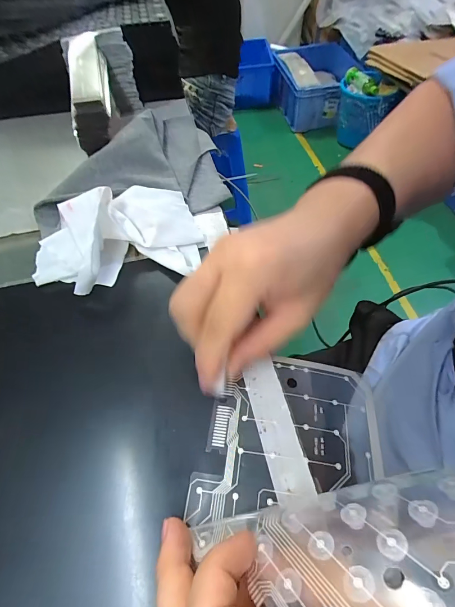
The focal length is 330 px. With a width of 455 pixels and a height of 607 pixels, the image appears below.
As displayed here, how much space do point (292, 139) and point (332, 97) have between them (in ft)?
1.271

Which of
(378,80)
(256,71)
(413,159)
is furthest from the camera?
(256,71)

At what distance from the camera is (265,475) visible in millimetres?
186

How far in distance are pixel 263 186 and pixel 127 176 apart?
158.1cm

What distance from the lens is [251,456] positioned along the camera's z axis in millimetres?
191

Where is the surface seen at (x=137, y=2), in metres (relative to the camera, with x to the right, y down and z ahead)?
(-0.111, -0.373, 0.405)

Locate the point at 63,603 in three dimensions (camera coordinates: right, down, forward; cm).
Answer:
(-16.9, 30.9, 33.7)

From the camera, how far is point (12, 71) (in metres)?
0.391

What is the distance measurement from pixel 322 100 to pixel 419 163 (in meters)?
2.232

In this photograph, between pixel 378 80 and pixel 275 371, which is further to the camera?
pixel 378 80

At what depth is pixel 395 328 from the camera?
1.459ft

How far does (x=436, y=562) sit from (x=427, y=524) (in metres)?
0.014

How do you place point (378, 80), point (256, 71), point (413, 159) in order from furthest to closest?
point (256, 71)
point (378, 80)
point (413, 159)

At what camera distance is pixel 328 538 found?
5.22 inches

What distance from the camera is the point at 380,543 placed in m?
0.122

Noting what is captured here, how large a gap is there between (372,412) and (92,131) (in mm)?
362

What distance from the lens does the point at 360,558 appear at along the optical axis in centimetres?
12.1

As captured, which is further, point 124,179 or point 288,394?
point 124,179

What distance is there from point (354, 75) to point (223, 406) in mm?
2309

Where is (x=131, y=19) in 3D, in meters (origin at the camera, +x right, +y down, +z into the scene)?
(-0.112, -0.329, 0.379)

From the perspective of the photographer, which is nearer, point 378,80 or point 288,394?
point 288,394

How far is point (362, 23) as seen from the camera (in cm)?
198.5

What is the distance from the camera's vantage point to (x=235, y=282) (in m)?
0.174
